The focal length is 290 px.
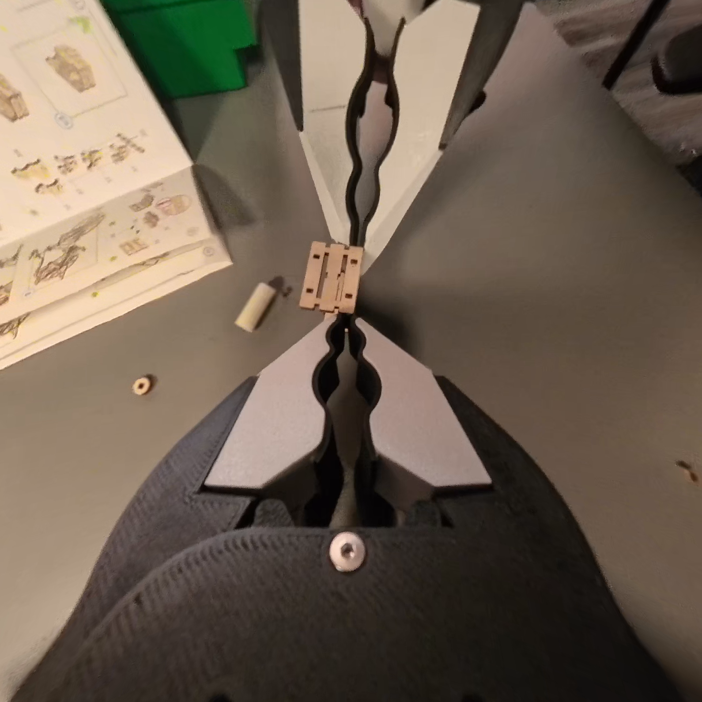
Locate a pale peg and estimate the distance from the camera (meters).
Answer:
(254, 309), 0.160 meters

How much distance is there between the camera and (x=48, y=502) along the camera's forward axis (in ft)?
0.483

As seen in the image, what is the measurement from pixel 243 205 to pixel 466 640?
220 millimetres

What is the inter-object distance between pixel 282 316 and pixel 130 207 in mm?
120

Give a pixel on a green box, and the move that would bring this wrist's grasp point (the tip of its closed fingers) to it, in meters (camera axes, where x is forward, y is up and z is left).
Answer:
(182, 41), offset (0.040, 0.186, 0.110)

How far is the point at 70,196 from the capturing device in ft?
0.633

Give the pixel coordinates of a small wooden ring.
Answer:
(144, 385)

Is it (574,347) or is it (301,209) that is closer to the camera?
(574,347)

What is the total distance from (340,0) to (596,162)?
6.69 inches

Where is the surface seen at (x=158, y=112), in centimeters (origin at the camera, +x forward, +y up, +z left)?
(18.3, 14.8, 12.0)

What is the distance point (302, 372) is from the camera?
97 mm

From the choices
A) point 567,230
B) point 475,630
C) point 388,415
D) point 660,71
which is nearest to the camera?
point 475,630

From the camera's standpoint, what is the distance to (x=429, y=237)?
173 millimetres

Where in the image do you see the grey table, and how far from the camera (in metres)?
[532, 304], 0.156 metres

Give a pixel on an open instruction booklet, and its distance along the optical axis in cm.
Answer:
(76, 190), 19.2 cm

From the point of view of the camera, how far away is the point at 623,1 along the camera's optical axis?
1201 millimetres

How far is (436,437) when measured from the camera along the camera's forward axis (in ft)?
0.247

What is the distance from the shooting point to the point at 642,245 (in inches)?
6.30

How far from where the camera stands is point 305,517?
0.135 m

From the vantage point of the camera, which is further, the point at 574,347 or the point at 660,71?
the point at 660,71

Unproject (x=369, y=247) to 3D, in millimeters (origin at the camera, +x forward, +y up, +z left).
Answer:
(146, 51, -9)
